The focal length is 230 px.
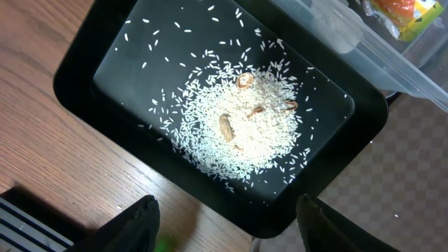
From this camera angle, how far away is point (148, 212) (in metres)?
0.085

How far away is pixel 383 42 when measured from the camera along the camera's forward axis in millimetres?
130

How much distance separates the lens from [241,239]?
0.946 feet

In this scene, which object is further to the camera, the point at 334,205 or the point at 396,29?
the point at 334,205

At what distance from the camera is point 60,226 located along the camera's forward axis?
0.282 meters

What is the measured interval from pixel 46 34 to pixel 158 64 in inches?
4.86

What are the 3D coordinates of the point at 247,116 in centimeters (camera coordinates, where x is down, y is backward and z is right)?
(-1.1, -23.9, 2.2)

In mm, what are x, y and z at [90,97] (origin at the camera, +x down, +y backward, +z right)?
(-33, -247, -148)

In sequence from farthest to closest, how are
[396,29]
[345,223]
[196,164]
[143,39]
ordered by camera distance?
1. [196,164]
2. [143,39]
3. [396,29]
4. [345,223]

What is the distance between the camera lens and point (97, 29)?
0.206m

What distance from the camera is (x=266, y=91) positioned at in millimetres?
233

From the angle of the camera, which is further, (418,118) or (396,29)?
(418,118)

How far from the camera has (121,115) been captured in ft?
0.830

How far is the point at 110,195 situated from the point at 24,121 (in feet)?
0.429

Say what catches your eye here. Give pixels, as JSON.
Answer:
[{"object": "clear tub", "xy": [364, 42]}]

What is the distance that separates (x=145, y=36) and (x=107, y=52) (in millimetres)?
46

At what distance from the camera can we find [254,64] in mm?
233

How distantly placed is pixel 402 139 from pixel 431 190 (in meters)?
0.075
